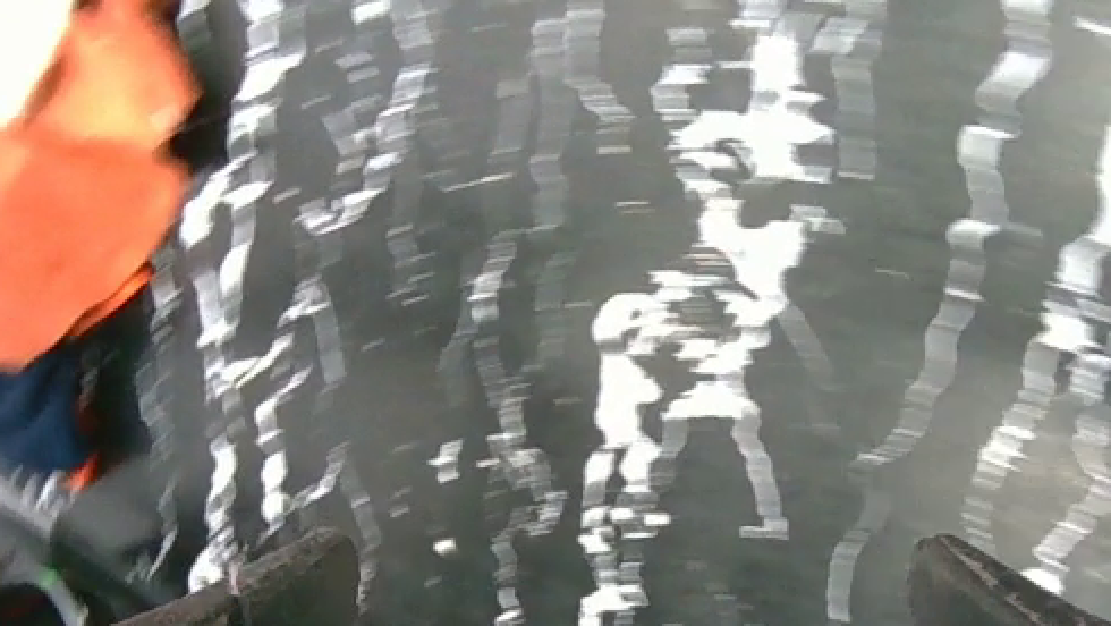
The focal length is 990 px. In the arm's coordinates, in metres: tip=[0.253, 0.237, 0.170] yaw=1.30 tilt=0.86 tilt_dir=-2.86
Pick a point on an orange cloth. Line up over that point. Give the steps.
Orange cloth: pixel (39, 200)
Where the gripper would land: (925, 418)
Gap right in the picture ≈ -0.373 m
Gap up in the picture ≈ 0.071 m
Picture right, in the arm's axes = (cos(yaw), sin(yaw)) = (cos(1.30), sin(1.30)) = (0.267, 0.964)
Picture up, in the arm's axes = (-sin(yaw), cos(yaw)) = (-0.964, 0.267)
Move = gap right × picture right + gap up × picture up = -0.373 × (0.267, 0.964) + 0.071 × (-0.964, 0.267) = (-0.168, -0.341) m
New position = tip + move = (0.253, 0.237) + (-0.168, -0.341) = (0.085, -0.104) m
Length of the move = √((-0.168)² + (-0.341)²) = 0.380 m
Lined up already (within 0.02 m)? 0.380 ≥ 0.02, so no
